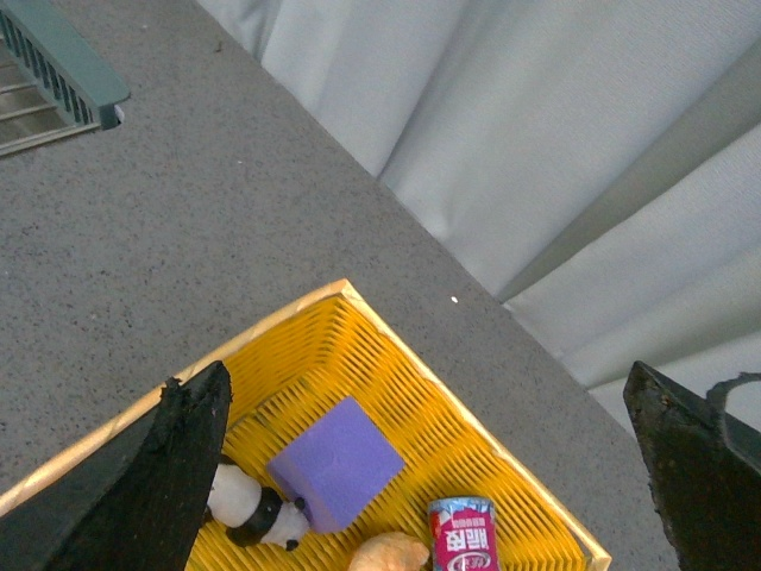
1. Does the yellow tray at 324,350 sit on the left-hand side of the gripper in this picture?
Yes
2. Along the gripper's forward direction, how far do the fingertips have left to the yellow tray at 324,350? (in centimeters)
22.7
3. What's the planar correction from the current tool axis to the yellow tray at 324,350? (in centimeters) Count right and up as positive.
(-5.5, -16.3)
